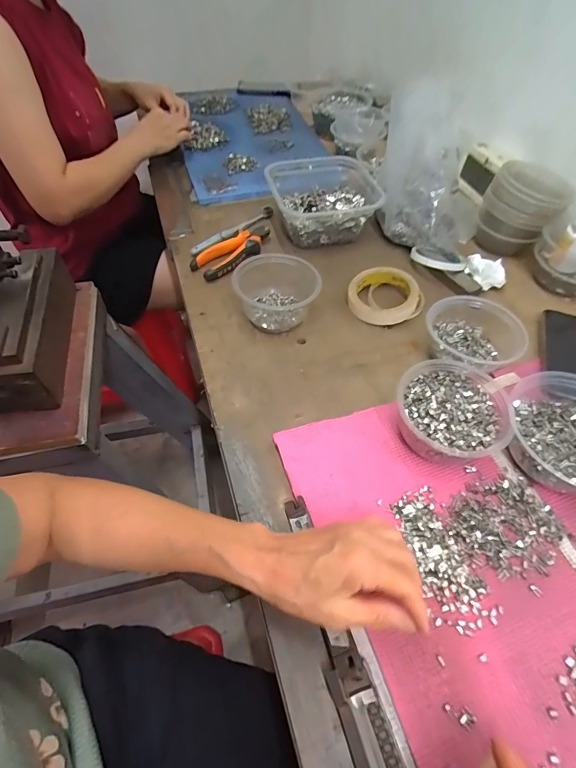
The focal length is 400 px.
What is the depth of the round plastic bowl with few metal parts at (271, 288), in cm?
54.9
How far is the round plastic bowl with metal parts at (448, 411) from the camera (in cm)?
42.8
